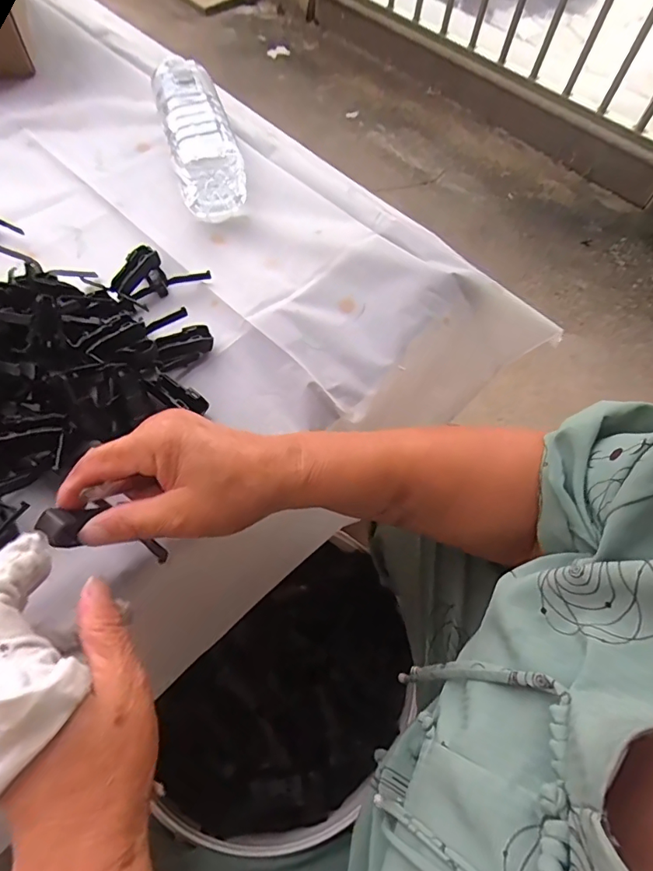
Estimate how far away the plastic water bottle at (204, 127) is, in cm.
46.1
